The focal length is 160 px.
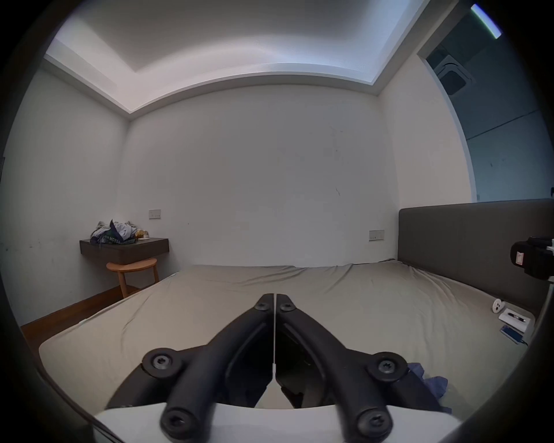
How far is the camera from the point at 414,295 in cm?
63.5

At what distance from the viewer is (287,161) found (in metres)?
1.375

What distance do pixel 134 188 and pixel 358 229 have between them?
8.021ft

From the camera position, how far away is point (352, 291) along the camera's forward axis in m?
0.846

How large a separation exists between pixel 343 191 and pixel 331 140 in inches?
19.55

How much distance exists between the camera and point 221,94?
1.364 m

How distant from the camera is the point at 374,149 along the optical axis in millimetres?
1356

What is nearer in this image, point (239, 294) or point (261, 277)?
point (239, 294)

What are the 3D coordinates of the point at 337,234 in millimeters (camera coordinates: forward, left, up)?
(1378, -531, -109)

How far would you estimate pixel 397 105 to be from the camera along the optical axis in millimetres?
1079

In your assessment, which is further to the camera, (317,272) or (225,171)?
(225,171)

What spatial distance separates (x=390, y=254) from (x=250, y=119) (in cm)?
190.4

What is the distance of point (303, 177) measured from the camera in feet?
4.512

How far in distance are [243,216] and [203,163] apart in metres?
0.646

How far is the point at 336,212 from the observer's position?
1.375 metres

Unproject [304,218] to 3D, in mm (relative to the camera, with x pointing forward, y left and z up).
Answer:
(1381, -232, 37)

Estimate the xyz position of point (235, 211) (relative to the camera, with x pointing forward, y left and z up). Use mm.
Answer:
(1389, 359, 95)

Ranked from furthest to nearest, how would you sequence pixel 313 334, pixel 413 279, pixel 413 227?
1. pixel 413 227
2. pixel 413 279
3. pixel 313 334

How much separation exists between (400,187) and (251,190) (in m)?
1.452

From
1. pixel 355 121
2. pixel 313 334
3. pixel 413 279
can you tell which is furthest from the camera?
pixel 355 121

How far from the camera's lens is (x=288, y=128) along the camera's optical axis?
1.369 meters

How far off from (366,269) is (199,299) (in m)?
1.238
